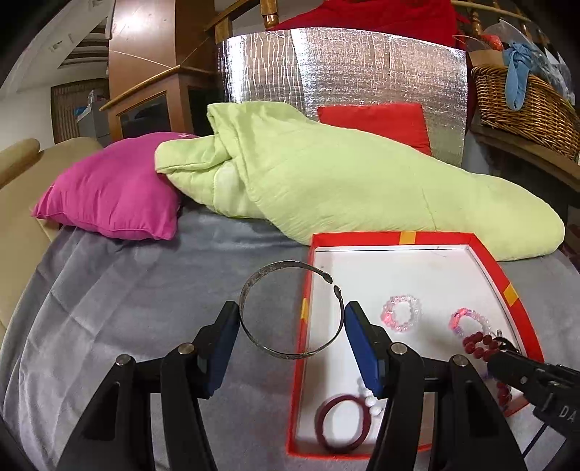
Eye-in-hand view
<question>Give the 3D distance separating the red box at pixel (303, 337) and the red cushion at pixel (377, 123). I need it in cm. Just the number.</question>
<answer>75.6</answer>
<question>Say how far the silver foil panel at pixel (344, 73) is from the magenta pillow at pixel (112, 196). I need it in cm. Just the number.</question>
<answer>82.8</answer>
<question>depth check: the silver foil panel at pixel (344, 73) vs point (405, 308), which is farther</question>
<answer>silver foil panel at pixel (344, 73)</answer>
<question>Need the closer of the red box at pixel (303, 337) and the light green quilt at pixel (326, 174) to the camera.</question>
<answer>red box</answer>
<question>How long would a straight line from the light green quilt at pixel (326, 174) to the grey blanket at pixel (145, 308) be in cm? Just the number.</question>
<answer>30.8</answer>
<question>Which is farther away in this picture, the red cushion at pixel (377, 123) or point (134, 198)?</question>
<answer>red cushion at pixel (377, 123)</answer>
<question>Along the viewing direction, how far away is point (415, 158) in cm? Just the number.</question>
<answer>27.9</answer>
